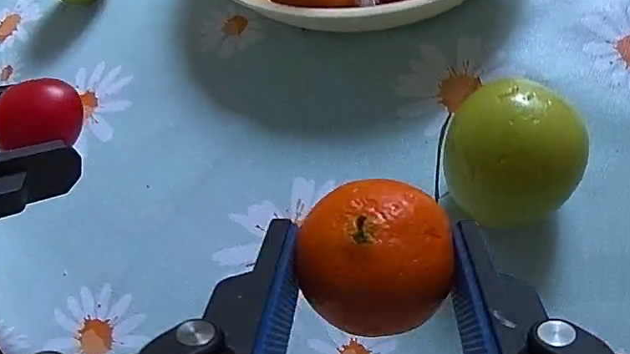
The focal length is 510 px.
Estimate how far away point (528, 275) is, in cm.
18.6
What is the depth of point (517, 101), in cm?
17.2
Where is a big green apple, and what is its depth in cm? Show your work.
Location: (515, 151)
Endpoints: (461, 210), (562, 97)
Span in the image = √((562 − 461)² + (210 − 97)²) = 152 px
Real span ≈ 5.4 cm
Depth = focal length × real span ÷ span in the image = 510 × 5.4 ÷ 152 = 18.1 cm
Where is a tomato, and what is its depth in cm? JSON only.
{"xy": [38, 113], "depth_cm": 13.4}
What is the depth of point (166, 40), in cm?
27.4
